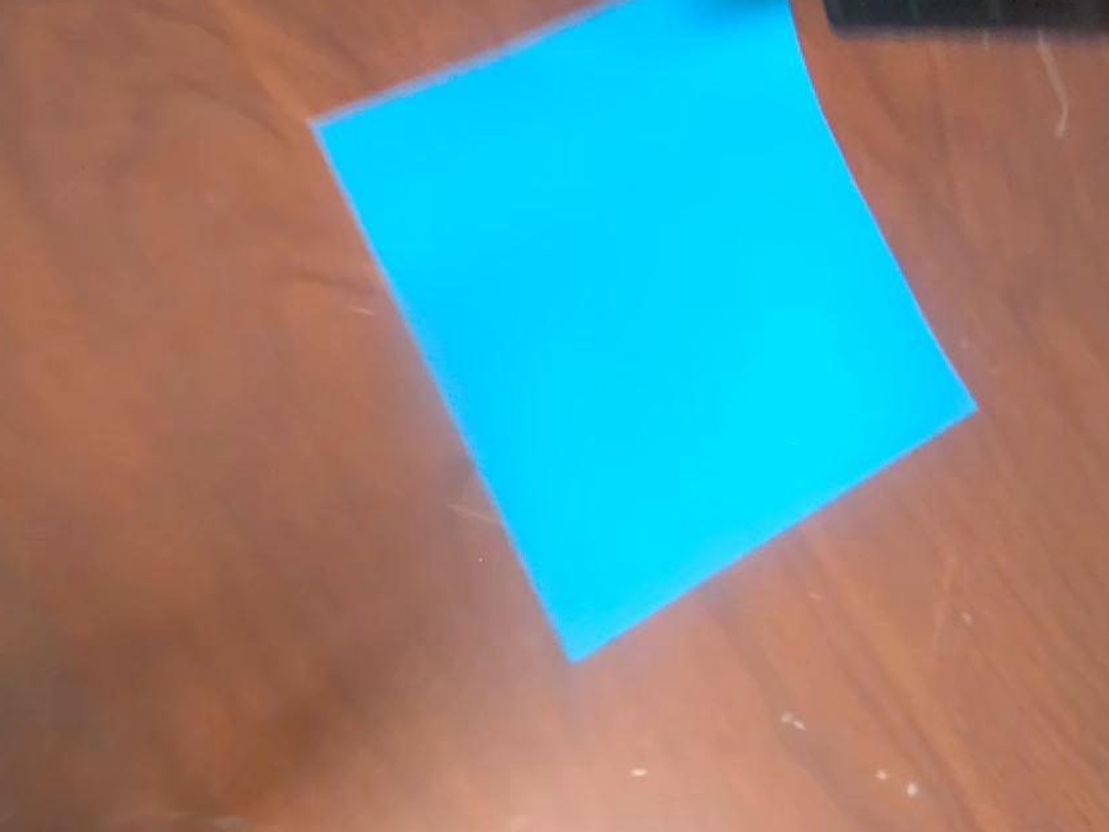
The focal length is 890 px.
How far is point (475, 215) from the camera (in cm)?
19.0
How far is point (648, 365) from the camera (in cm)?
19.4
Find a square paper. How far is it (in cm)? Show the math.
Pixel: (683, 355)
Edges: (543, 32), (764, 541)
Apparent span = √((764 − 543)² + (541 − 32)²) = 555 px
Real span ≈ 11.7 cm
Distance = focal length × real span ÷ apparent span = 890 × 11.7 ÷ 555 = 18.8 cm
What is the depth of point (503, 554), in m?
0.18
